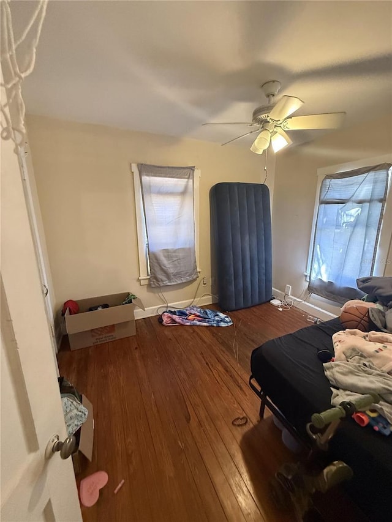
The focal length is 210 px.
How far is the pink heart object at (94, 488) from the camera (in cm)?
113.5
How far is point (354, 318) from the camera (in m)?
1.594
